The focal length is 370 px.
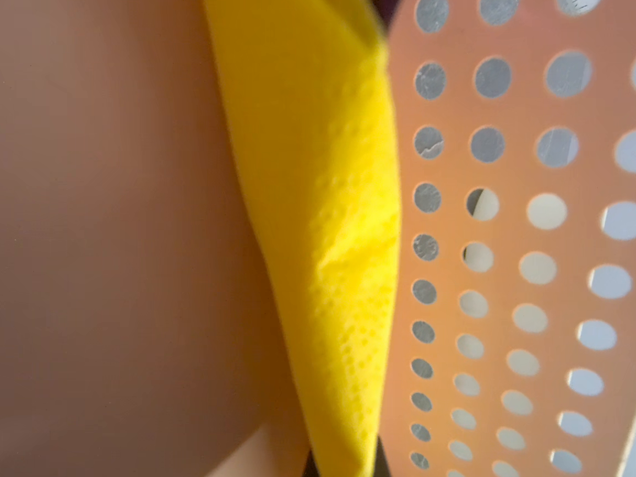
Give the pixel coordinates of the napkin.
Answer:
[318,209]

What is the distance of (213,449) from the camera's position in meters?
0.08

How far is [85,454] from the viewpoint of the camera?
63 millimetres

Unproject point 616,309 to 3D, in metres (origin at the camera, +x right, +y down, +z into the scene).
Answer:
(0.069, 0.015, 0.081)

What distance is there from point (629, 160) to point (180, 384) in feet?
0.33

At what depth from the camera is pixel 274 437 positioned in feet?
0.33

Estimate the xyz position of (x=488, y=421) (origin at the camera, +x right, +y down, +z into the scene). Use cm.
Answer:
(5.4, 5.4, 11.3)

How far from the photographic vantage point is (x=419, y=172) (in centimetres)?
9.6

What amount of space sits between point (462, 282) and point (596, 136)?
0.147 feet

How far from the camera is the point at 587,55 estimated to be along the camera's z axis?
69 millimetres

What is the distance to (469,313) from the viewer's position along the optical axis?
0.10 meters

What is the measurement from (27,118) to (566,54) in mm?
89

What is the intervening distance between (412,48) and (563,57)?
3.1 centimetres

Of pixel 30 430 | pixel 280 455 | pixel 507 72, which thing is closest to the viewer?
pixel 30 430

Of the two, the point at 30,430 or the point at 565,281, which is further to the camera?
the point at 565,281

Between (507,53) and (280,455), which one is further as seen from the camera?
(280,455)

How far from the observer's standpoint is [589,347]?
8.7cm

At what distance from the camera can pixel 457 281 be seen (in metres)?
0.10
